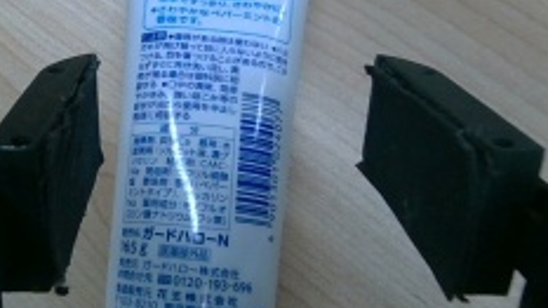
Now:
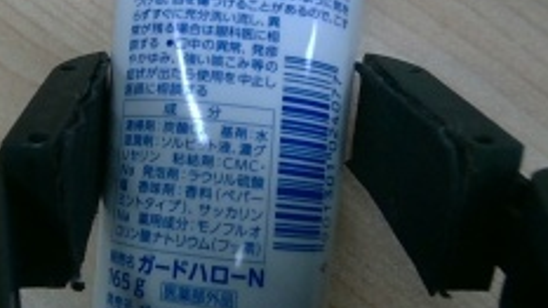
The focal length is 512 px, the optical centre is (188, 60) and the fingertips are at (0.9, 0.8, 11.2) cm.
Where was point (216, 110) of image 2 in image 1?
[195, 128]
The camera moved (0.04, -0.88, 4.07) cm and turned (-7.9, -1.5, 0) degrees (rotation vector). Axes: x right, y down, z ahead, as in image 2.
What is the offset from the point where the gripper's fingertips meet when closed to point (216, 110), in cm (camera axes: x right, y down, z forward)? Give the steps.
Same point in image 1: (195, 128)
Lens distortion: small
Without the rotation = (195, 128) rotated by (7.9, 1.5, 0) degrees = (208, 57)
Disparity in y = 57 - 110 = -53 px
Pixels from centre = 57 - 60 = -3 px
Depth = (focal length * move down - pixels from centre * move ahead) / disparity = (512 * (-0.88) - (-3) * 4.07) / (-53) = (-450.56 - (-12.21)) / (-53) = -438.35 / (-53) = 8.3 cm
Right of the camera = (x - centre x) * depth / focal length = (216 - 188) * 8.3 / 512 = 0.5 cm
Down from the camera = (y - centre y) * depth / focal length = (110 - 60) * 8.3 / 512 = 0.8 cm
Offset = (right, down, depth) - fingertips = (0.5, 0.8, 8.3) - (0.9, 0.8, 11.2) = (-0.4, 0.0, -2.9) cm
Between the fingers? maybe
